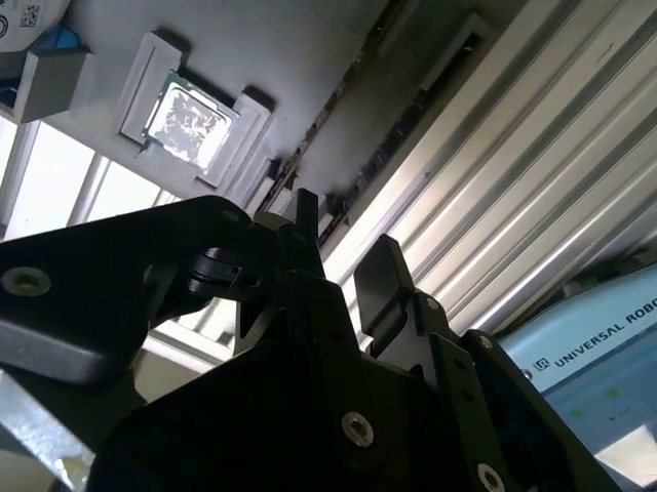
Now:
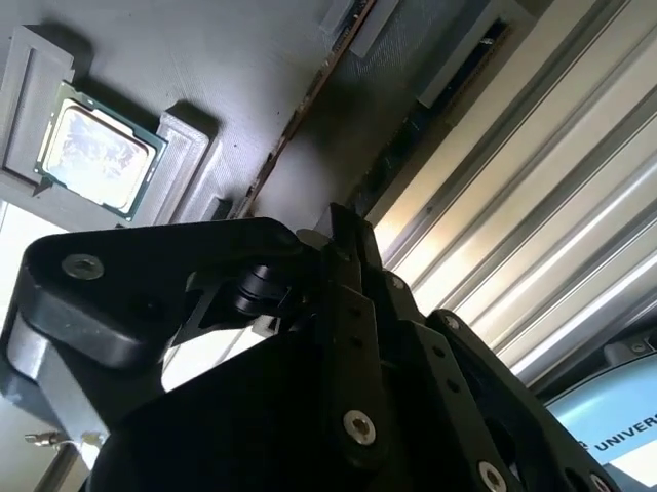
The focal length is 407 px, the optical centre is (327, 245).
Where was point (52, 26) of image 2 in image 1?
[165, 32]
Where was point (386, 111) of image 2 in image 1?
[397, 95]
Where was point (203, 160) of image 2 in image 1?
[263, 129]
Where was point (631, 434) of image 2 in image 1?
[582, 351]
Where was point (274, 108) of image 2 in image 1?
[316, 92]
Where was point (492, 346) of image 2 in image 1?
[475, 286]
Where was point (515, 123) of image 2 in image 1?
[491, 107]
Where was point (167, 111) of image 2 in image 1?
[243, 91]
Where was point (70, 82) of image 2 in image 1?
[176, 71]
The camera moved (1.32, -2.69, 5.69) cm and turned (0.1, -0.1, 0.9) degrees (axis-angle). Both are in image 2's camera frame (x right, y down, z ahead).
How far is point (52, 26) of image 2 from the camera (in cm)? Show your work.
In image 1: (165, 32)
Lens distortion: small
Without the rotation = (165, 32) rotated by (-0.1, 0.1, -0.9) degrees = (163, 36)
Shift in x = 163 - 52 = 111 px
Pixels from centre = 163 - 327 = -164 px
Depth = (focal length × move right - pixels from centre × move ahead) / shift = (407 × 1.32 - (-164) × 5.69) / 111 = (537.24 - (-933.16)) / 111 = 1470.4 / 111 = 13.2 cm
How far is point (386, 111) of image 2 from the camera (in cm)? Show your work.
In image 1: (397, 95)
Lens distortion: small
Without the rotation = (397, 95) rotated by (-0.1, 0.1, -0.9) degrees = (395, 95)
Shift in y = 95 - 111 = -16 px
Pixels from centre = 95 - 245 = -150 px
Depth = (focal length × move down - pixels from centre × move ahead) / shift = (407 × (-2.69) - (-150) × 5.69) / (-16) = (-1094.83 - (-853.5)) / (-16) = -241.33 / (-16) = 15.1 cm
